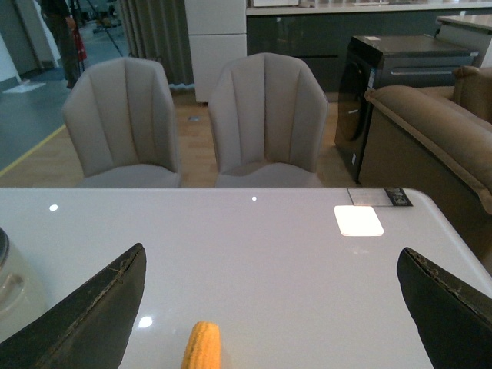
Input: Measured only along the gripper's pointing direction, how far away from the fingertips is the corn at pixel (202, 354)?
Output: around 13.7 centimetres
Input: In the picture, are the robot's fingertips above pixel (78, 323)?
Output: yes
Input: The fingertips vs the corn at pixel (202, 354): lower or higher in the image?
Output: higher
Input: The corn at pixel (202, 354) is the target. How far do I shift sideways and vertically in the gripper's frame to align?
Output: left 6.0 centimetres / down 28.0 centimetres
